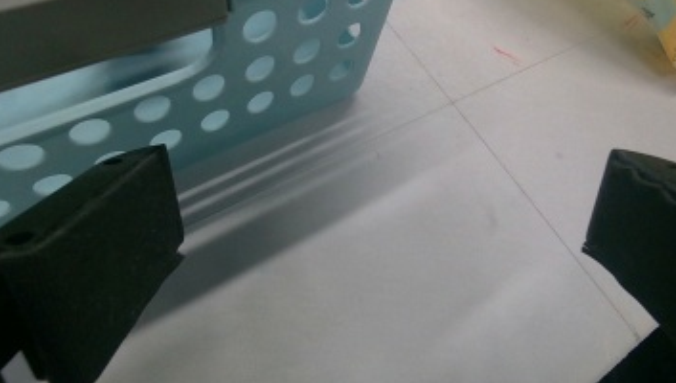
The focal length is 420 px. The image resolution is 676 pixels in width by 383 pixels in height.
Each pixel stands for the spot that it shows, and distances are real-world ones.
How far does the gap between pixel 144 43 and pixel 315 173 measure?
0.081 m

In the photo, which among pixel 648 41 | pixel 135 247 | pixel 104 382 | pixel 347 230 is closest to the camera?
pixel 135 247

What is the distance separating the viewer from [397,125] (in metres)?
0.160

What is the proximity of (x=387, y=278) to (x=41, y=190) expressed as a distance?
9.5 cm

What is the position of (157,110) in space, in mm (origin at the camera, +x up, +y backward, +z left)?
(20, -107, 45)

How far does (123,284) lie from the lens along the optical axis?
0.071m

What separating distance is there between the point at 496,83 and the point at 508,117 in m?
0.018

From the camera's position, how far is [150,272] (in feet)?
0.255

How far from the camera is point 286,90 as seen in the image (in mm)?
133

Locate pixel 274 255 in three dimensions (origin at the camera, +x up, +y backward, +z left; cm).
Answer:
(-2.0, -13.2, 2.0)

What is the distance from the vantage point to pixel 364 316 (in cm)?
12.7

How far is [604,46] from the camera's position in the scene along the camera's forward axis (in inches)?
7.75

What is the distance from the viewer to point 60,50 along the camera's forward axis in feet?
0.214

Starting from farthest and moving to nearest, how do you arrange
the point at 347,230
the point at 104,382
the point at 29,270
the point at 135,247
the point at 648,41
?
the point at 648,41 > the point at 347,230 > the point at 104,382 > the point at 135,247 > the point at 29,270

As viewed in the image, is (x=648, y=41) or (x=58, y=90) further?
(x=648, y=41)

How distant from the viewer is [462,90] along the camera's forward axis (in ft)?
0.564

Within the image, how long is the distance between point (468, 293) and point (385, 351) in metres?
0.034

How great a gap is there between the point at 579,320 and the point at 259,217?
0.367ft

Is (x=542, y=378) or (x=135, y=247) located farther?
(x=542, y=378)

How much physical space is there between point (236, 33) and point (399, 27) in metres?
0.106

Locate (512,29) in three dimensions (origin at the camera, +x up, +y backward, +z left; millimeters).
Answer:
(76, -193, -82)

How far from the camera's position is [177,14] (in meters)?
0.071

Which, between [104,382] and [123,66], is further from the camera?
[123,66]
